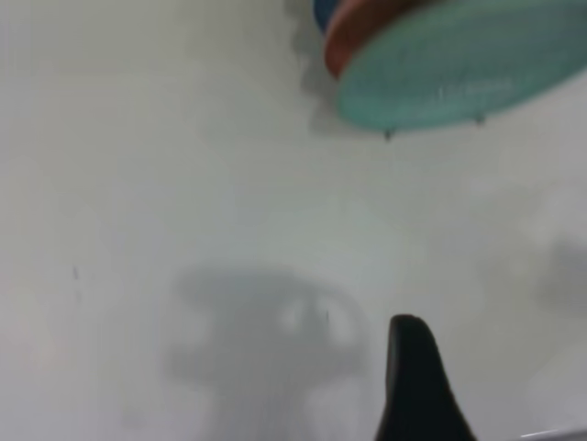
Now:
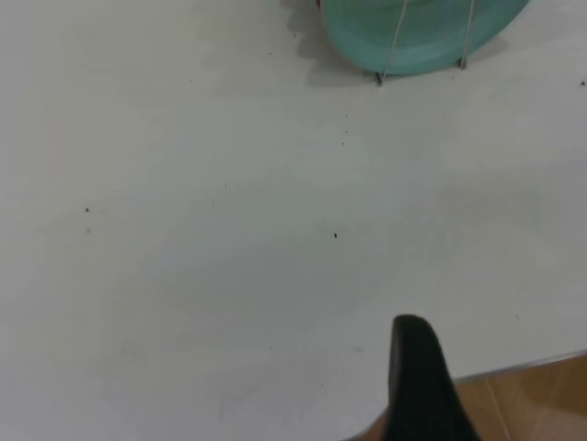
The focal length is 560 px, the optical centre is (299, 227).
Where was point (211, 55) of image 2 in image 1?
[194, 78]
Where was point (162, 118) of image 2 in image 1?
[137, 167]
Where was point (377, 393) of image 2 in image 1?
out of view
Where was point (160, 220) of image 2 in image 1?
[138, 295]
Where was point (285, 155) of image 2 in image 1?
[277, 224]
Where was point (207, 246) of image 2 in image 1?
[190, 329]
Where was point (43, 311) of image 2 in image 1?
[20, 396]
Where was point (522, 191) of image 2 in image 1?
[526, 283]
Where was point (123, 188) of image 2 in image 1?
[95, 254]
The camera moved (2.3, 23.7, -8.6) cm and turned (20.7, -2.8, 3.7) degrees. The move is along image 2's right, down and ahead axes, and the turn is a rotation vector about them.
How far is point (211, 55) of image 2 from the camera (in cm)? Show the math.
Same point in image 1: (194, 78)
Lens distortion: small
With the camera's turn undone = (194, 78) rotated by (-20.7, 2.8, -3.7) degrees = (222, 290)
Parallax in y = 290 − 55 = 235 px
Pixels from centre = 290 − 227 = 63 px
Depth = (focal length × move down − pixels from centre × move ahead) / parallax = (560 × 23.7 − 63 × (-8.6)) / 235 = (13272 − (-541.8)) / 235 = 13813.8 / 235 = 58.8 cm
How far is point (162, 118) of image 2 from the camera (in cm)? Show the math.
Same point in image 1: (137, 167)
Lens distortion: small
With the camera's turn undone = (137, 167) rotated by (-20.7, 2.8, -3.7) degrees = (165, 382)
Parallax in y = 382 − 118 = 264 px
Pixels from centre = 382 − 227 = 155 px
Depth = (focal length × move down − pixels from centre × move ahead) / parallax = (560 × 23.7 − 155 × (-8.6)) / 264 = (13272 − (-1333)) / 264 = 14605 / 264 = 55.3 cm
